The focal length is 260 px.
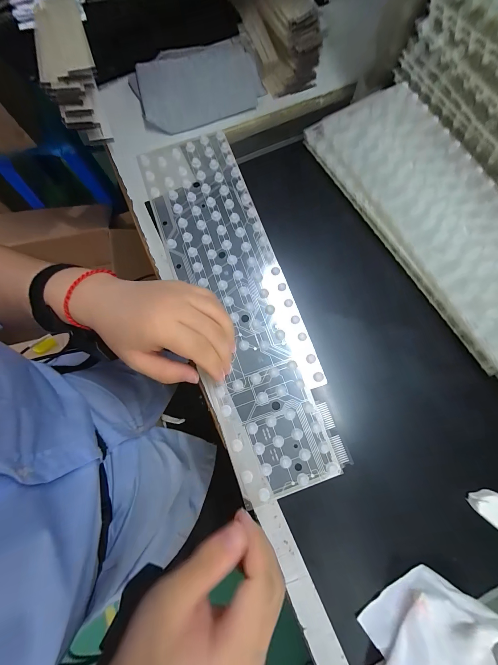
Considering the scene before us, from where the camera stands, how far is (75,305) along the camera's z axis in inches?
9.37

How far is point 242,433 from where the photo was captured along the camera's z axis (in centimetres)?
24.4

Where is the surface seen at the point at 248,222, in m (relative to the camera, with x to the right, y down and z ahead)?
(-0.001, -0.124, 0.292)

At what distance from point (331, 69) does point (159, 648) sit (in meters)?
0.60

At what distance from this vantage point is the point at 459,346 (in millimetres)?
263

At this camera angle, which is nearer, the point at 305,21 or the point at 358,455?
the point at 358,455

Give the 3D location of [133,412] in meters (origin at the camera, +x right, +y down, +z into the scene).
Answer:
(-0.161, 0.112, 0.359)

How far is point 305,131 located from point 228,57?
6.21 inches

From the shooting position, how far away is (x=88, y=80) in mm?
251

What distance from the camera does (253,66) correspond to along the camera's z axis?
1.096 ft

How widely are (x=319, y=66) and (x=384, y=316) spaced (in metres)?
0.35

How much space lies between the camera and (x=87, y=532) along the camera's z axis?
23.0cm

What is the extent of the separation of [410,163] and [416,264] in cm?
11.4

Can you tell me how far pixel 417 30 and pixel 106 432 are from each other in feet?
1.87

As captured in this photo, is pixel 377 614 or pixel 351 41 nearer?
pixel 377 614

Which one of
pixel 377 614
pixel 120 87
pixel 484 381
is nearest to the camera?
pixel 377 614

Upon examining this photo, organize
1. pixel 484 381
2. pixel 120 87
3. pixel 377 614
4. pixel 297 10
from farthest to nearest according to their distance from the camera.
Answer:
pixel 120 87 → pixel 297 10 → pixel 484 381 → pixel 377 614

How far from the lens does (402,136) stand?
0.29 m

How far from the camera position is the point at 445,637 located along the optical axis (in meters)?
0.19

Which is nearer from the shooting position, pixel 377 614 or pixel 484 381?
pixel 377 614

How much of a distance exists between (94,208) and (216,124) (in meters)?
0.95

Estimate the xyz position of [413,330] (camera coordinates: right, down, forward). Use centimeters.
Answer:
(17.1, -0.2, 26.8)

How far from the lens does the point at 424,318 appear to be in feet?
0.89
